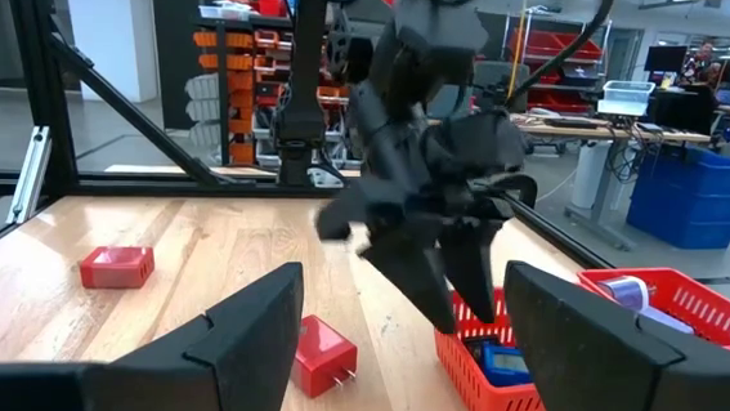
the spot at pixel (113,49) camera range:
441 cm.
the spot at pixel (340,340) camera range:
33 cm.
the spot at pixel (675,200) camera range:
277 cm.
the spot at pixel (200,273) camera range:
46 cm.
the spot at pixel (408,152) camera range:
30 cm.
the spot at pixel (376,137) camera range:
31 cm.
